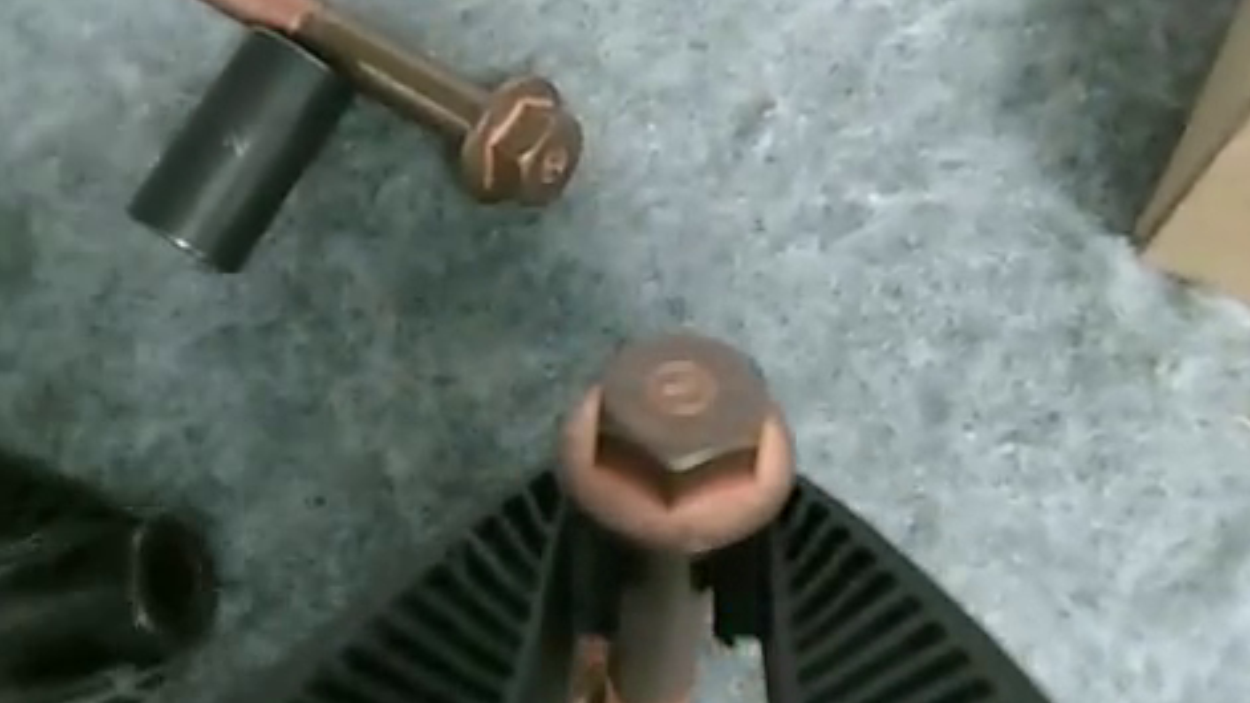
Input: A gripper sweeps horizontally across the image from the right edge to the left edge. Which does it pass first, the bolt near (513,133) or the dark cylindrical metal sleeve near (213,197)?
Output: the bolt
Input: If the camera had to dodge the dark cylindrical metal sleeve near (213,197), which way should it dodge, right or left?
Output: right
